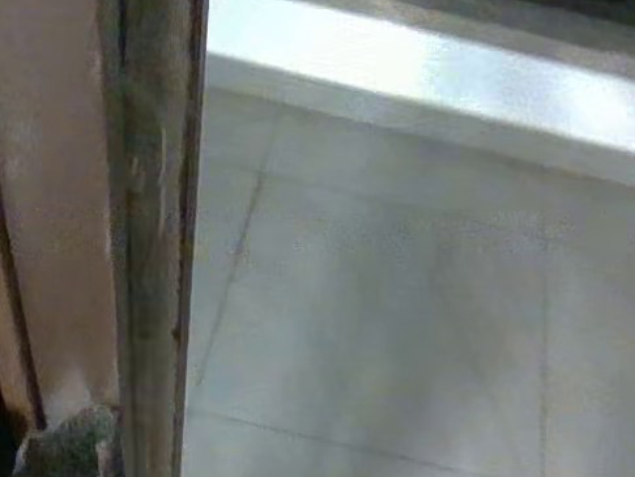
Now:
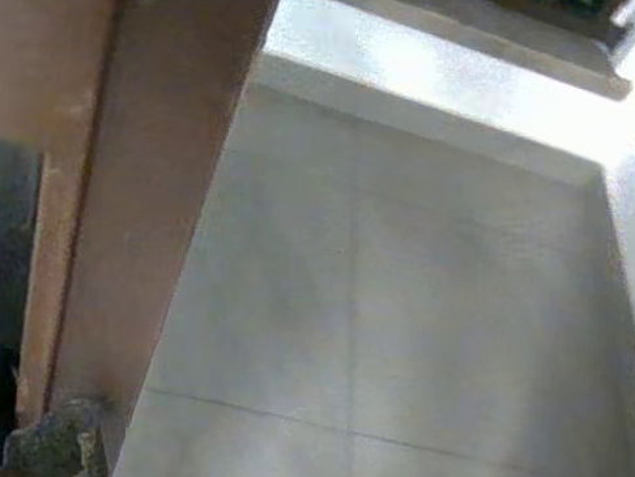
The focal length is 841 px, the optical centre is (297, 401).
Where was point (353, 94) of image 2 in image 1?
[541, 143]
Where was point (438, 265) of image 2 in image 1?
out of view
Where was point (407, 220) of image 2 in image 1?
[600, 268]
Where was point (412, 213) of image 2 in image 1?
[606, 261]
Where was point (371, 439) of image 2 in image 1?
out of view
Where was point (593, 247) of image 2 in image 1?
out of view
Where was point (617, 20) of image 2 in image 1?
out of view
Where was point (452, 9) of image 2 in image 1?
out of view
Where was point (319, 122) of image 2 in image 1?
[506, 173]
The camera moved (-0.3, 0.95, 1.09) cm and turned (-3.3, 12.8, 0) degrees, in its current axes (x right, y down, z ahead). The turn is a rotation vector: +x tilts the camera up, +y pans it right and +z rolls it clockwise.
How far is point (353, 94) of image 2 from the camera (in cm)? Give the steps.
Match in image 1: (541, 143)
Lens distortion: small
With the camera's turn undone = (541, 143) rotated by (3.3, -12.8, 0) degrees = (349, 100)
Disparity in y = 100 − 94 = 6 px, too small to triangulate
Depth by eye ≈ 180.3 cm
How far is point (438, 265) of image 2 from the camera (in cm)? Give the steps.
Match in image 1: out of view, so can't triangulate
Depth by eye ≈ 164.7 cm
